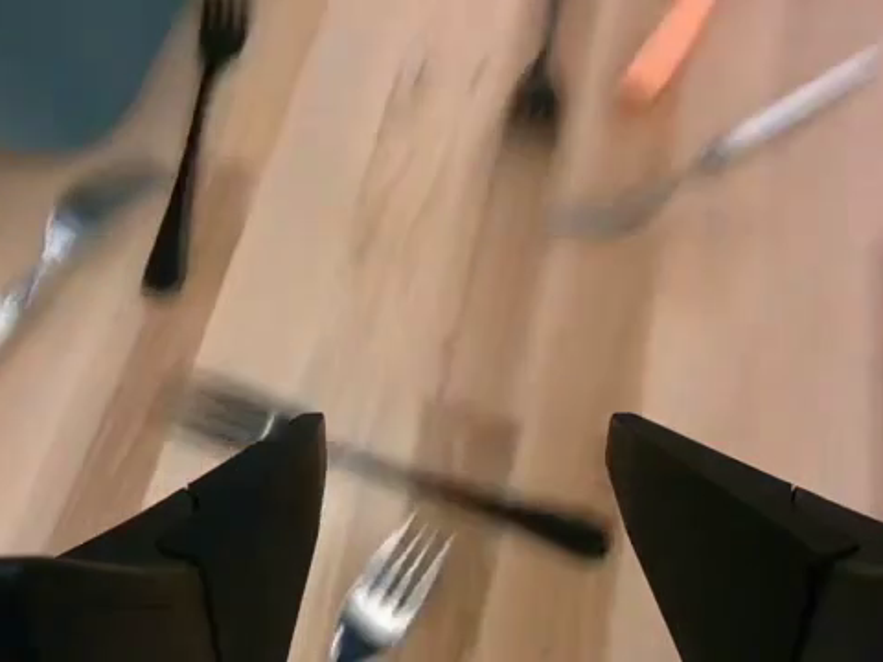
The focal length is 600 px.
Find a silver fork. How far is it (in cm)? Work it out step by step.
Position in the image: (392, 587)
Opposite edges: (358, 579), (416, 614)
Apparent size = √((416 - 358)² + (614 - 579)²) = 68 px
Physical size ≈ 2.4 cm
Depth = focal length × physical size / apparent size = 600 × 2.4 / 68 = 21.2 cm
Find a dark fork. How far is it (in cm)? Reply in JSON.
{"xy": [219, 34], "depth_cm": 28.3}
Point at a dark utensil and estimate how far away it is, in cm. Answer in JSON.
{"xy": [232, 414], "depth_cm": 22.9}
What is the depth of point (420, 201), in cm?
25.7
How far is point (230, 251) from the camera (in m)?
0.251
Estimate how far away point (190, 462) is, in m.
0.224
